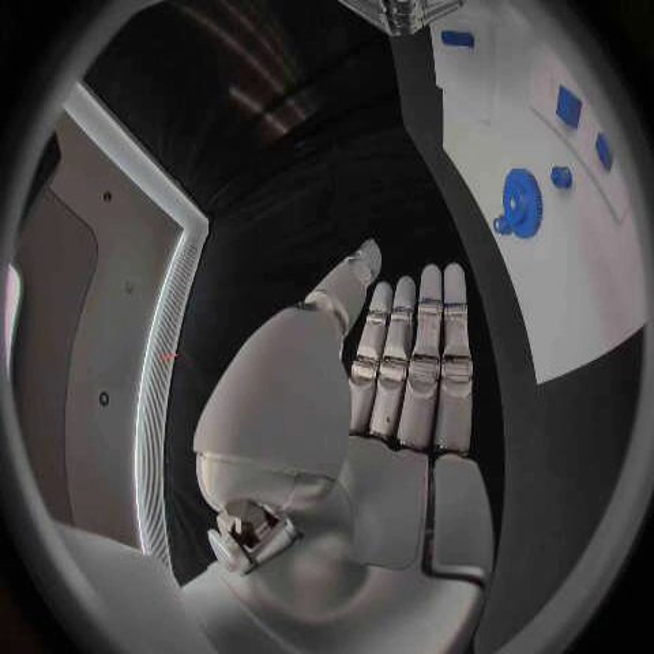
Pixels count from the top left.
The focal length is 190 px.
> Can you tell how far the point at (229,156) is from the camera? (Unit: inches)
41.0 inches
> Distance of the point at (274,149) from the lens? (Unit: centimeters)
105.0 centimeters
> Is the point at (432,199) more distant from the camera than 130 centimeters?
no
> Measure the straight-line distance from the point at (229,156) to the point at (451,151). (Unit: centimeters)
147.2 centimeters
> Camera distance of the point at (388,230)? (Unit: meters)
0.760 meters
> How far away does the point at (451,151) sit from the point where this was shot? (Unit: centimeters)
24.2 centimeters
